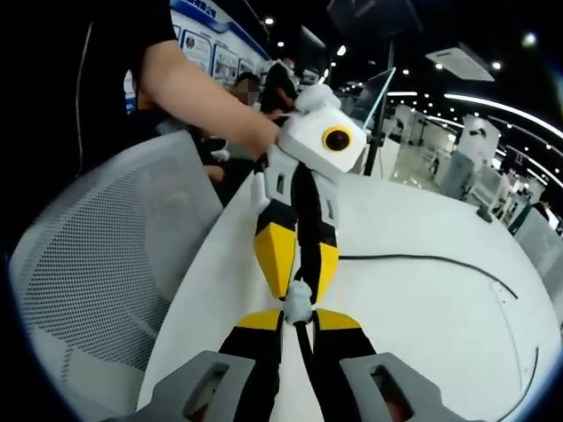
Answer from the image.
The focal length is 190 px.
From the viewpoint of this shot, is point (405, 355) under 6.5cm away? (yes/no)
No.
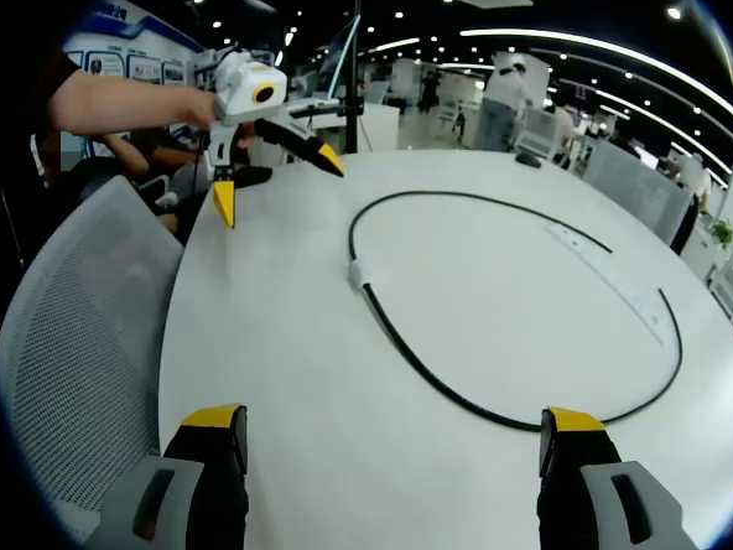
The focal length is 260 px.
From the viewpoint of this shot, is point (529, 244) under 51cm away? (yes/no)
Yes.
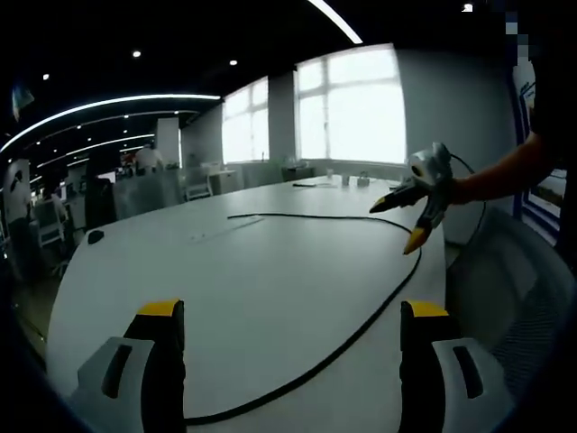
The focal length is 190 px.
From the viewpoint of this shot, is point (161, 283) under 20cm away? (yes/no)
No.
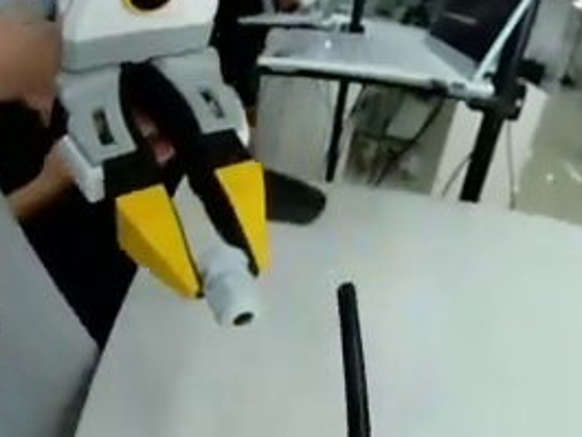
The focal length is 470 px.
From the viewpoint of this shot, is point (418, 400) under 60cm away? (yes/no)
Yes.
